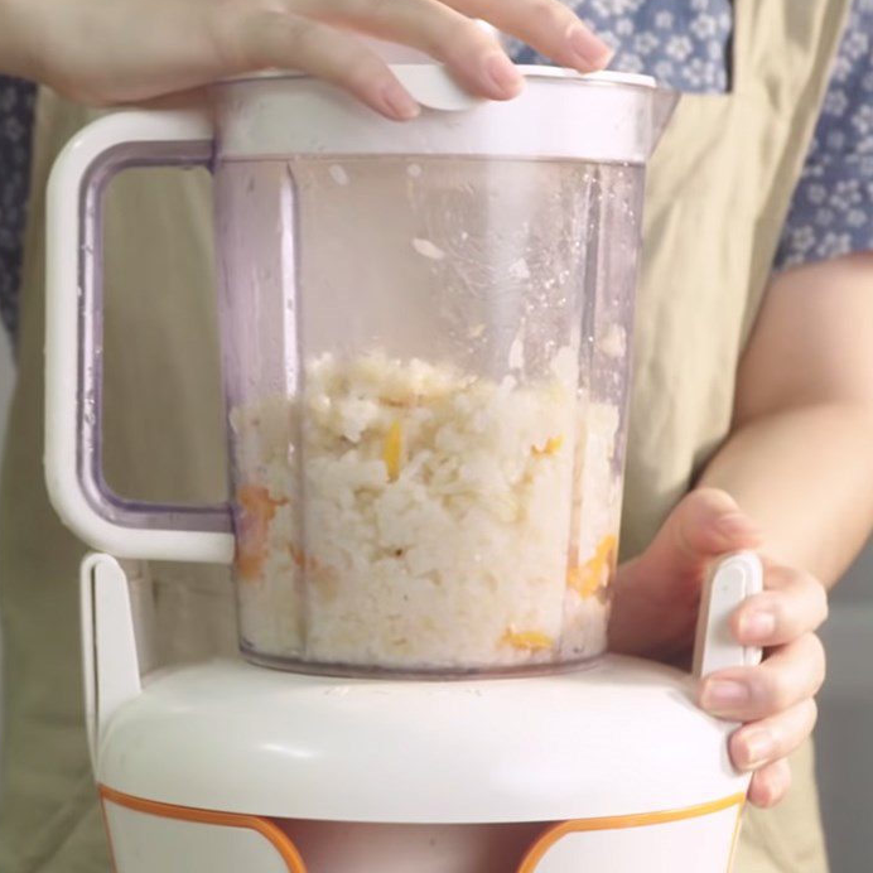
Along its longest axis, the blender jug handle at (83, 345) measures 5.1 inches.
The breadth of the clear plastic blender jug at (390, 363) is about 7.0 inches.
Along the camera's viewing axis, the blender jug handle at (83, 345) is 31.2 inches out.
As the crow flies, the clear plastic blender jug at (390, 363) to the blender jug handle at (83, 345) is 3.6 inches.
